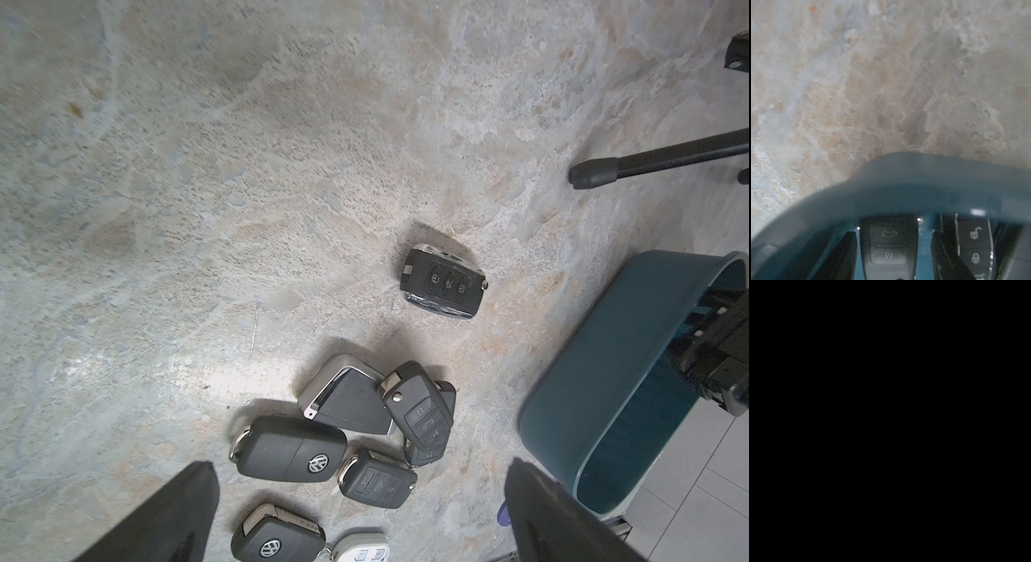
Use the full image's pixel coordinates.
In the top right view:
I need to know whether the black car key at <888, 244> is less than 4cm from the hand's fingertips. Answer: yes
